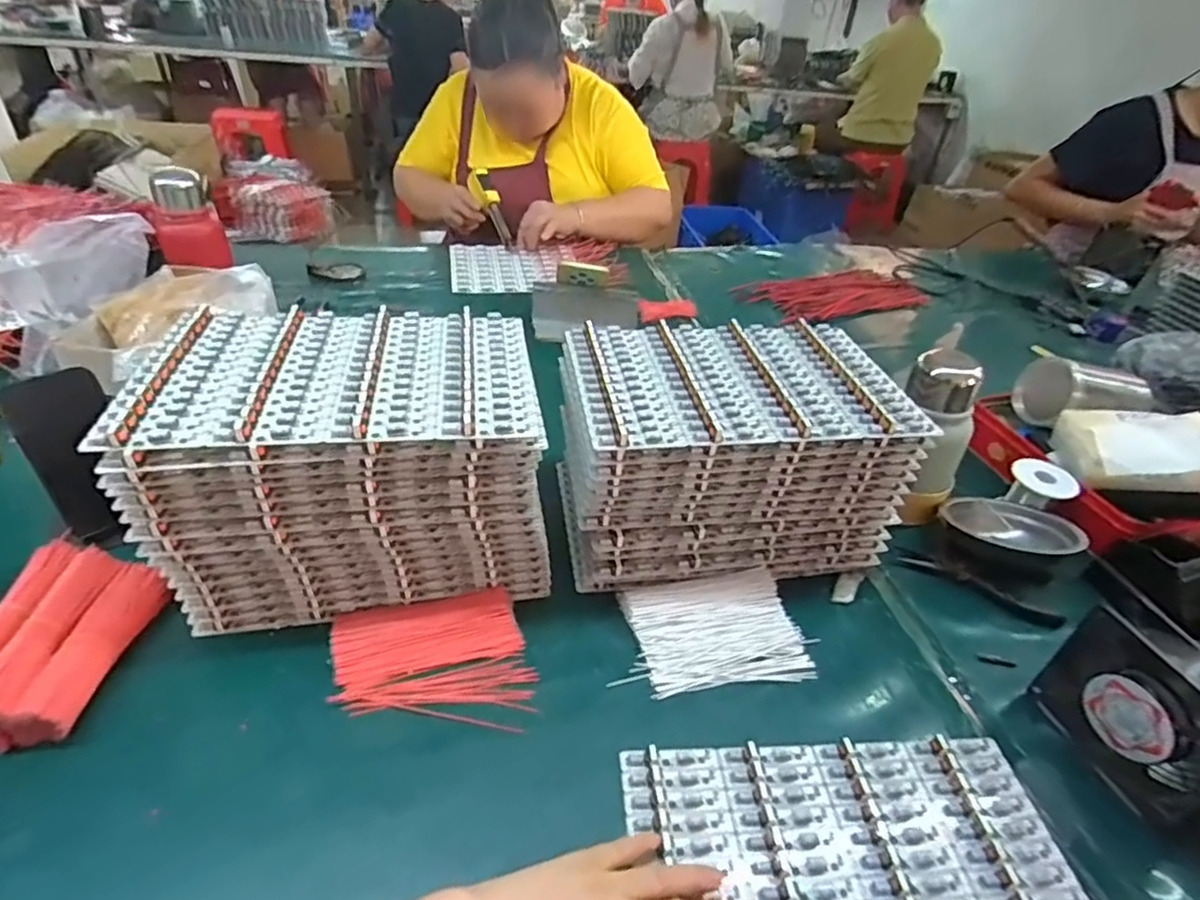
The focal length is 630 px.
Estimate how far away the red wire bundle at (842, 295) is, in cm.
118.3
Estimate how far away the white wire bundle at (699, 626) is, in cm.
56.5
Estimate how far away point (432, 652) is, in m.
0.509
